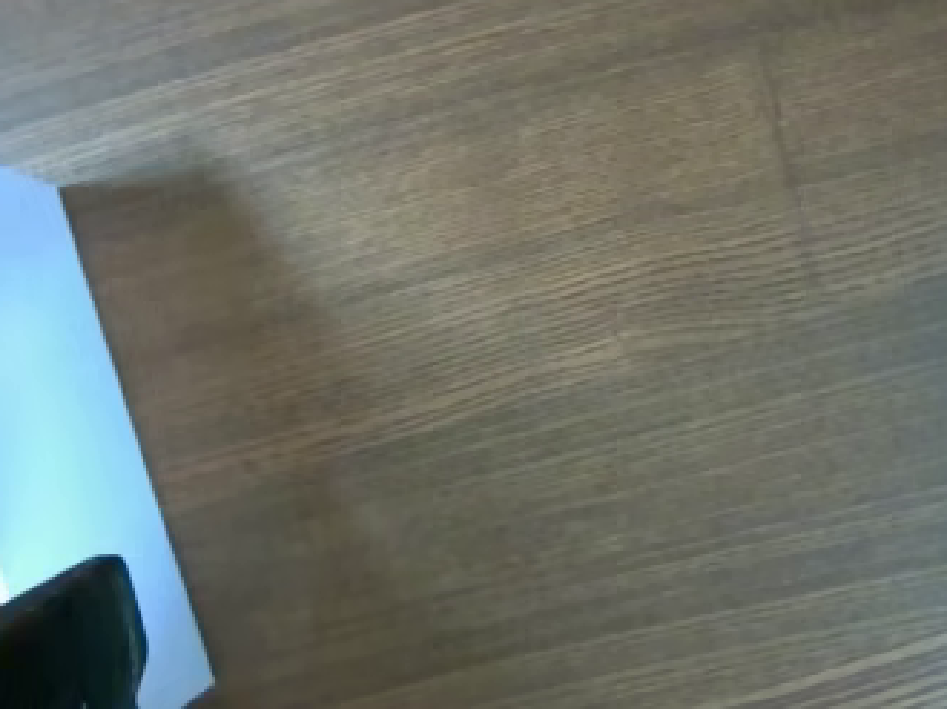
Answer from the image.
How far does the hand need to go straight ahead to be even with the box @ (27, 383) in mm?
about 167 millimeters

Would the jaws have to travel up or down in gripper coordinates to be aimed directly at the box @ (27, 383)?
down

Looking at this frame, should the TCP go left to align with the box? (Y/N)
Y

